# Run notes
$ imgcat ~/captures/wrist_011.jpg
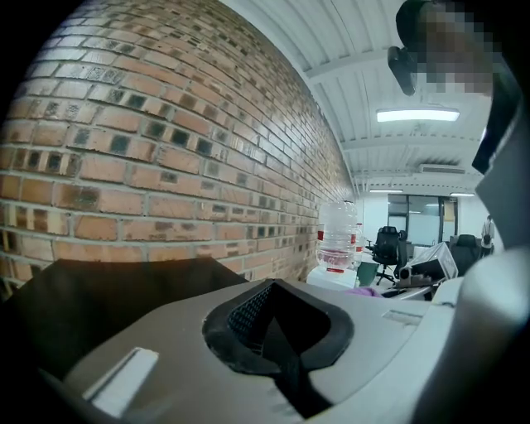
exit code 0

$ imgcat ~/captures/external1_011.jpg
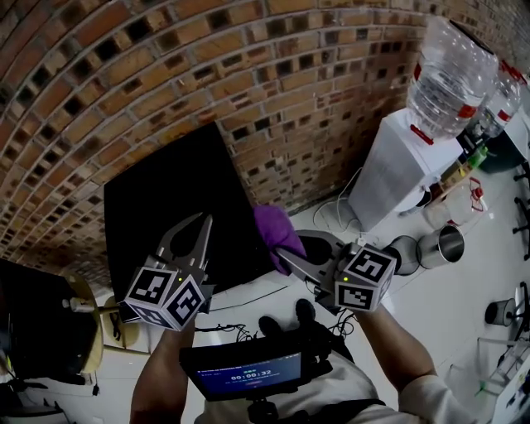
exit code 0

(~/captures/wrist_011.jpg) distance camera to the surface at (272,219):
55.9 centimeters
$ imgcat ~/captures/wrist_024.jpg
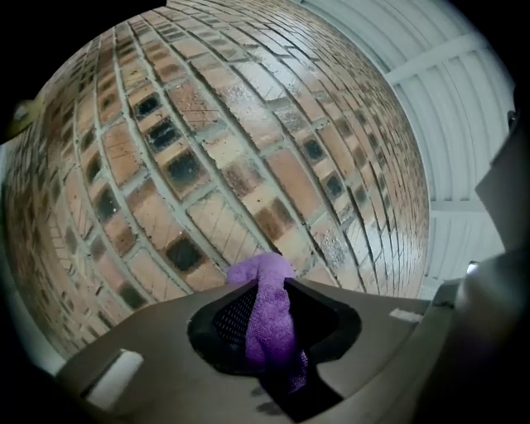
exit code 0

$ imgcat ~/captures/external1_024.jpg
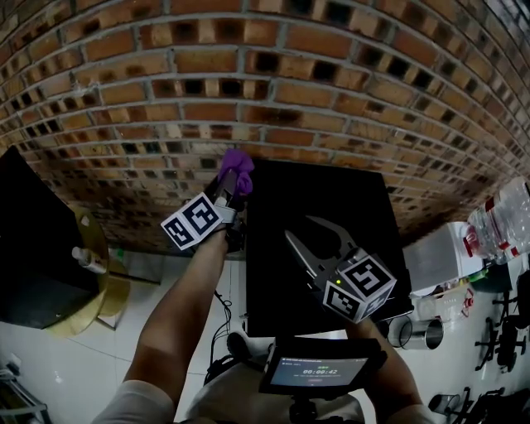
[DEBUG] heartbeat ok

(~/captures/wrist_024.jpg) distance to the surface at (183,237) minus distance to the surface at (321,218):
-6.3 centimeters
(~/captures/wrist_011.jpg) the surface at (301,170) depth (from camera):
76.0 centimeters
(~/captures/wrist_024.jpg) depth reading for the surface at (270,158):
16.7 centimeters
